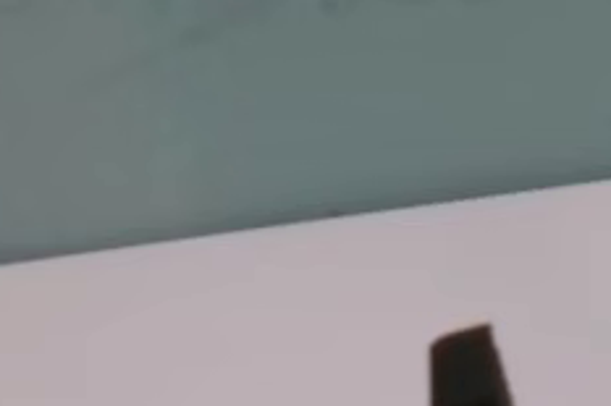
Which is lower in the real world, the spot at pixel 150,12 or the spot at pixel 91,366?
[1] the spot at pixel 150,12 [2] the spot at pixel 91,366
2
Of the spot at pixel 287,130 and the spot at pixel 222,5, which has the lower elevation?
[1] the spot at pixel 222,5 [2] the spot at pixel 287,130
2
